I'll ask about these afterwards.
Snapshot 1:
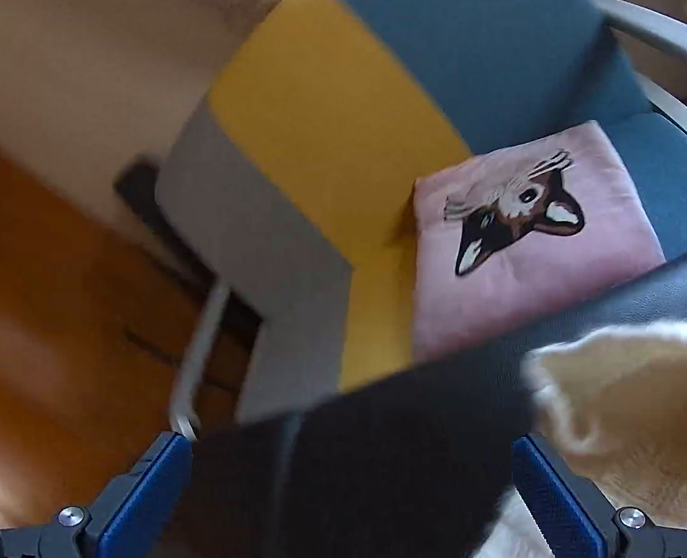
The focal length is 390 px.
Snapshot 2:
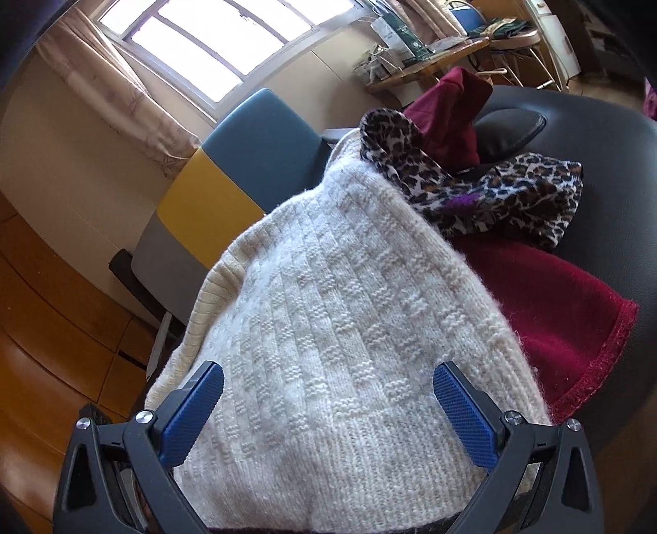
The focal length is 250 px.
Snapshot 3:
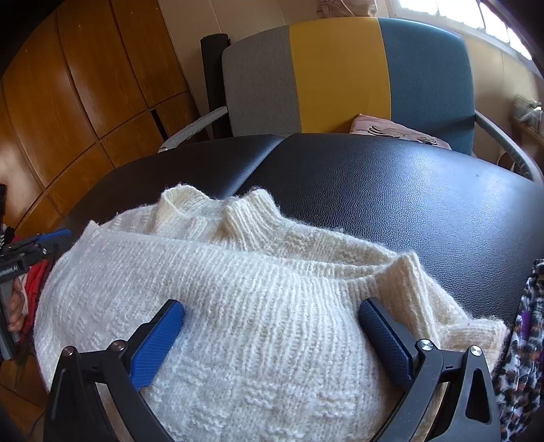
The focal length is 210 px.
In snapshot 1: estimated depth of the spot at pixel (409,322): 27.4 in
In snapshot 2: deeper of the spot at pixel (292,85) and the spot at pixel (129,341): the spot at pixel (129,341)
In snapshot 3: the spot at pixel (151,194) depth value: 13.8 in
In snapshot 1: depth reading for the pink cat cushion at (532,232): 20.2 in
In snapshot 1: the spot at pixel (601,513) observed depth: 2.4 in
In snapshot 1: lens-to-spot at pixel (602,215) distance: 17.2 in
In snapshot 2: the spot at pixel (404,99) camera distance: 40.7 in
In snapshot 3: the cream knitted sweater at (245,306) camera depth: 4.3 in
